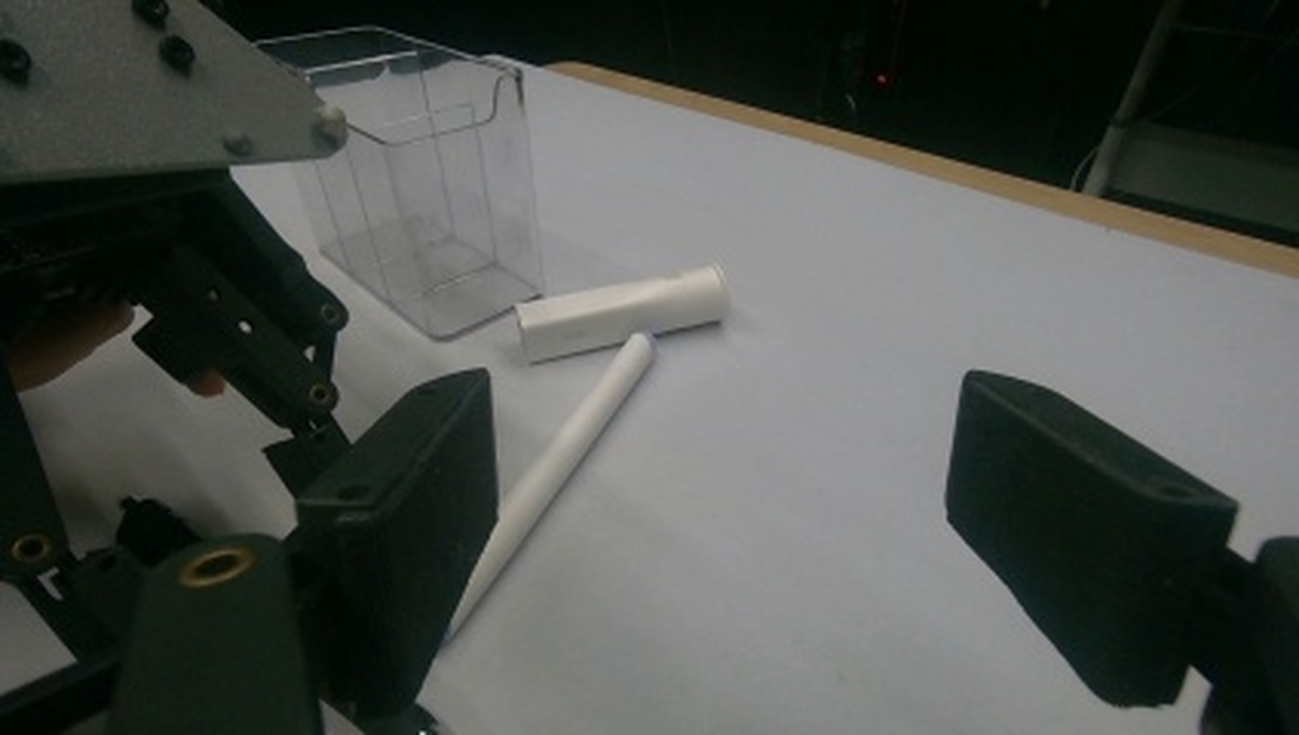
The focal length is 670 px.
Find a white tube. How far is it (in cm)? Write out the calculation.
Position in the image: (574, 323)
Edges: (523, 334), (727, 290)
Apparent size = √((727 − 523)² + (334 − 290)²) = 209 px
Real size ≈ 8.8 cm
Distance from the camera = focal length × real size ÷ apparent size = 670 × 8.8 ÷ 209 = 28.2 cm
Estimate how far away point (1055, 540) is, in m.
0.076
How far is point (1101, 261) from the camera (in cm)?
34.6
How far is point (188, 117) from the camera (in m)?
0.108
